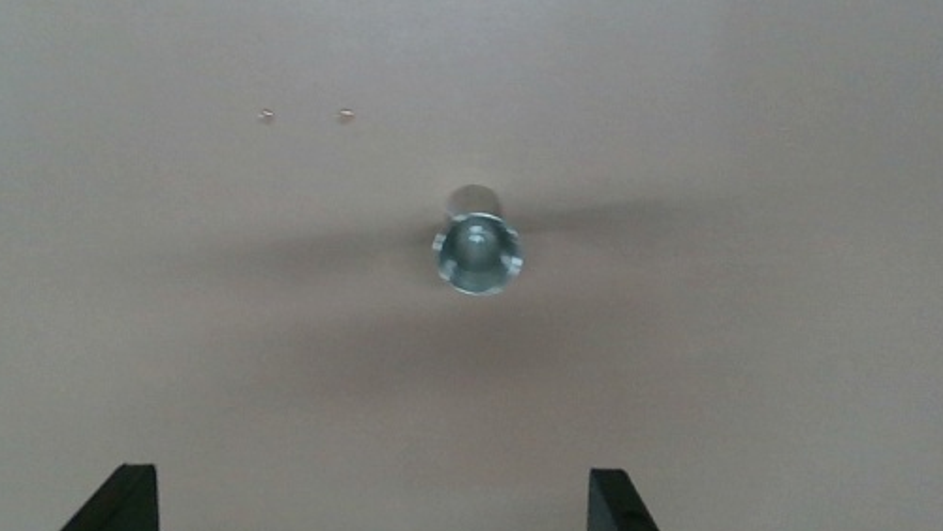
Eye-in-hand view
Am I, at my fingertips, closer than 12 cm to the jigger? Return a boolean.
Answer:
False
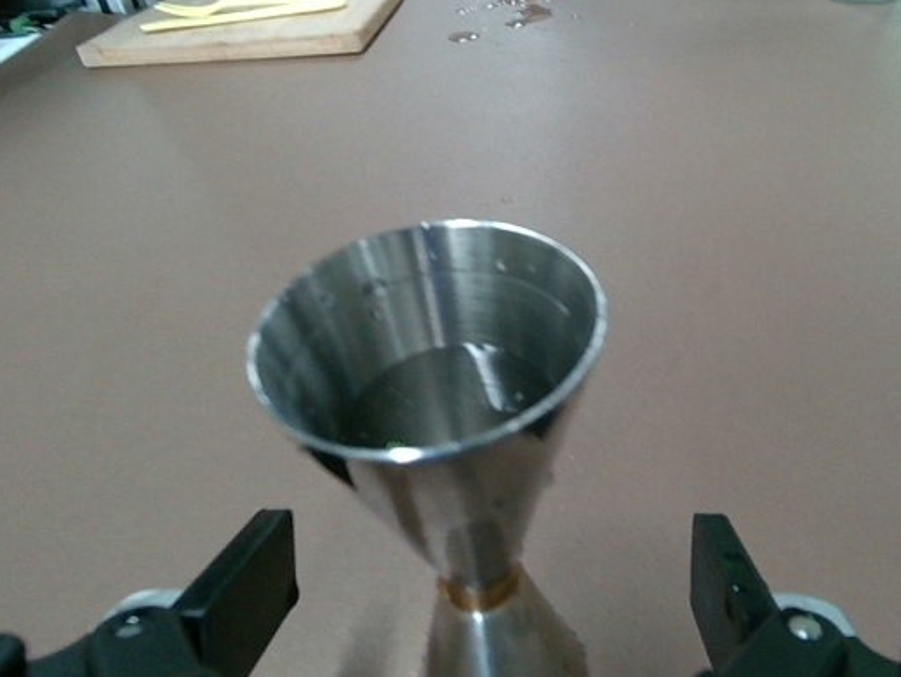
Am I, at my fingertips, closer than 9 cm to the jigger at x=432, y=402? Return a boolean.
Answer:
True
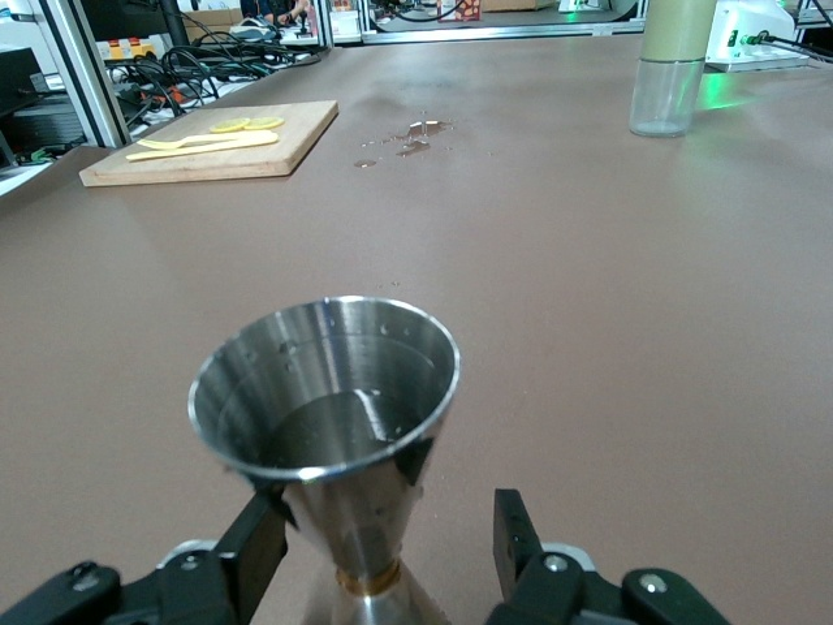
Am I, at my fingertips, closer than 3 cm to the jigger at x=327, y=391? Return a boolean.
Answer:
False
